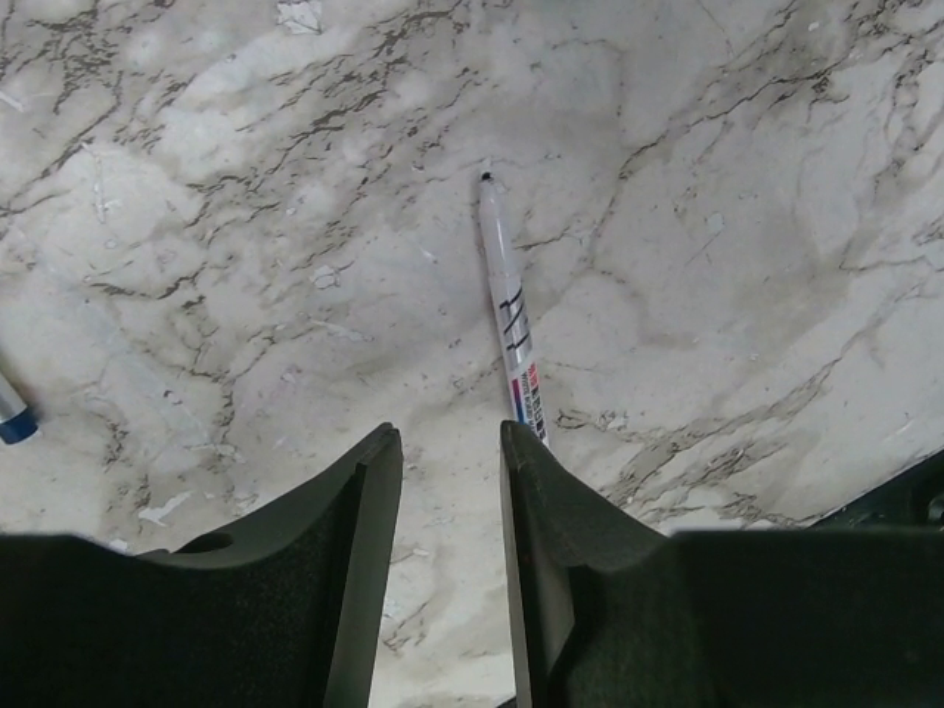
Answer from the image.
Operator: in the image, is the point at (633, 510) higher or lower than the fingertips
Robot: Lower
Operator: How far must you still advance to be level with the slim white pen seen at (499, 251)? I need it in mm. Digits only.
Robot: 57
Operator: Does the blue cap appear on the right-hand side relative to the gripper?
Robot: No
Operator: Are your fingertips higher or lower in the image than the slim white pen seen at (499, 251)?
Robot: Lower
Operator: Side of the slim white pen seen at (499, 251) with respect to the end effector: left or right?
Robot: right
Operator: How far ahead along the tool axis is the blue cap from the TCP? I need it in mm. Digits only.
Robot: 9
